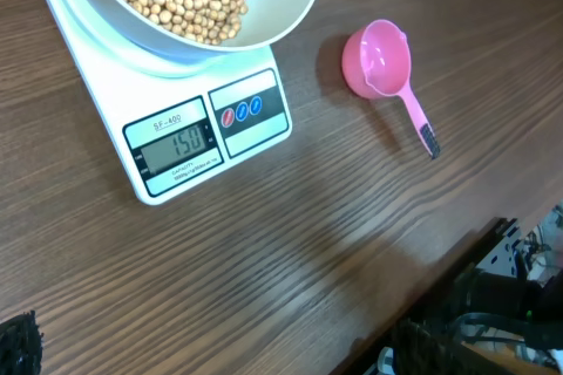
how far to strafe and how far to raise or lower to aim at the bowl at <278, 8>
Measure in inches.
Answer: right: 1.3 inches, then up: 3.1 inches
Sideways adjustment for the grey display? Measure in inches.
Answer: left: 1.3 inches
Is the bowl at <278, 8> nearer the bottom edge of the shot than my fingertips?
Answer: no
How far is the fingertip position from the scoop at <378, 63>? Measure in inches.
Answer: 15.0 inches
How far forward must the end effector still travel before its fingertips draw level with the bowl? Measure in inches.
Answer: 8.2 inches
